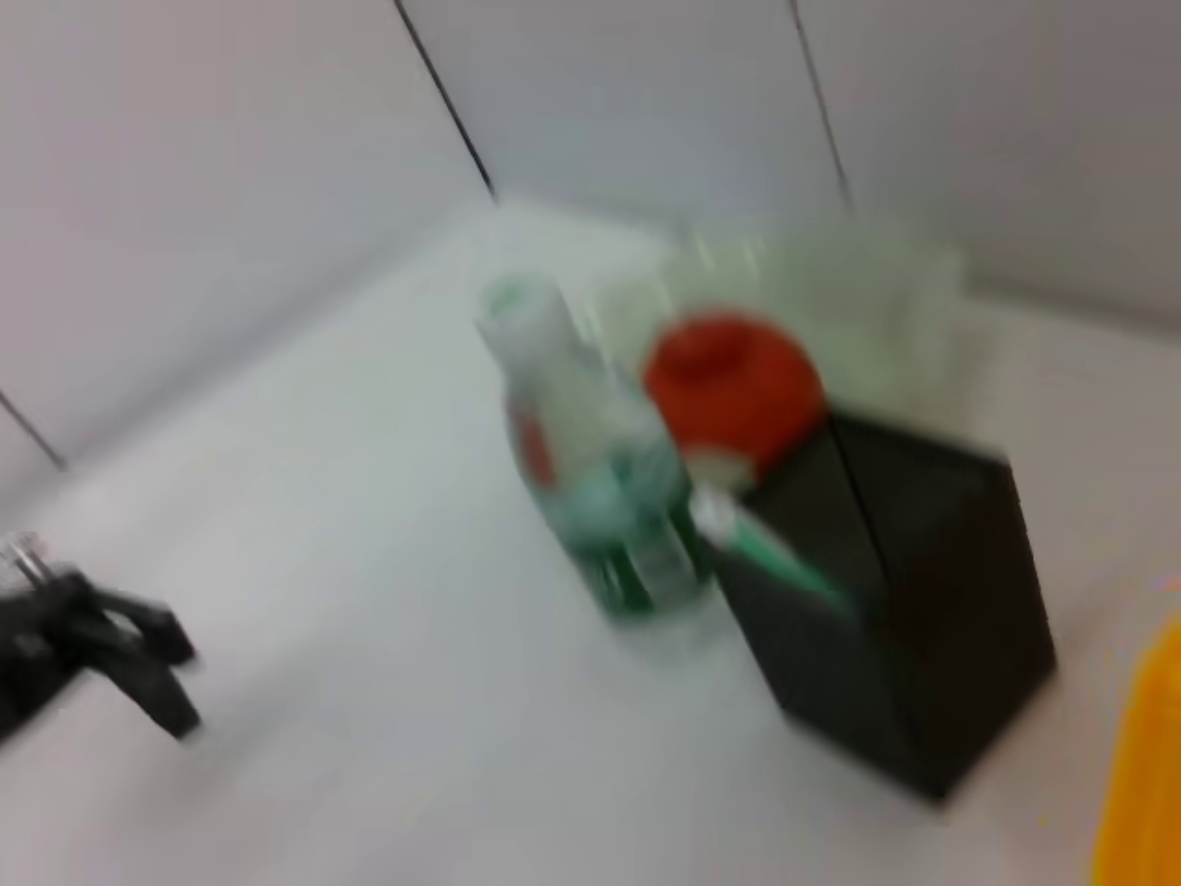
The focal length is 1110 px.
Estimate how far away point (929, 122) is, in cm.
54.8
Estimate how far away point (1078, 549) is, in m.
0.440
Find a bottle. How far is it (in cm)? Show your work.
Location: (600, 469)
Endpoints: (523, 475), (655, 409)
Span in pixels = √((655 − 523)² + (475 − 409)²) = 148 px
Actual span ≈ 5.6 cm
Distance = focal length × actual span / span in pixels = 1110 × 5.6 / 148 = 42.0 cm
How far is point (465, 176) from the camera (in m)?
0.935
